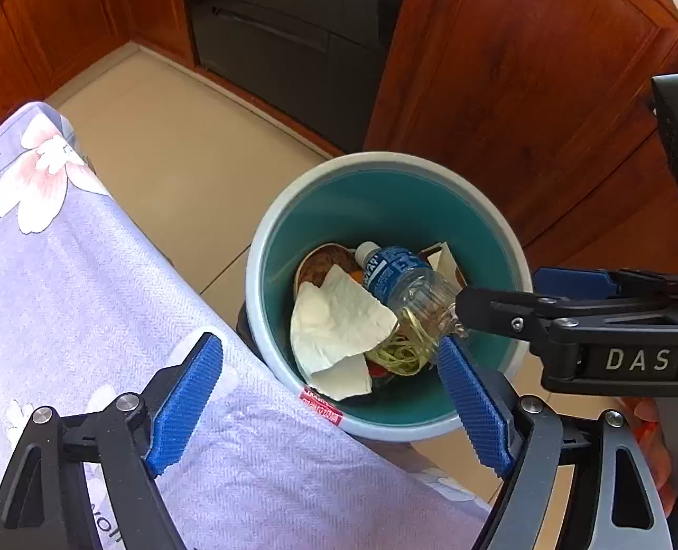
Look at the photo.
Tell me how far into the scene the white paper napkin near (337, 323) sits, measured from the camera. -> 30.5 cm
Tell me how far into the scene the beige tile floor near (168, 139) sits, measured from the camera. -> 77.1 cm
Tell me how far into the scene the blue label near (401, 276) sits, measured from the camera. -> 29.4 cm
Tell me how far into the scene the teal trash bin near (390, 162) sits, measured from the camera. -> 26.9 cm
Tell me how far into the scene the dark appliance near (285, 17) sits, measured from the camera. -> 45.4 cm
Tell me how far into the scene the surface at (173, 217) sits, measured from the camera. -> 69.8 cm
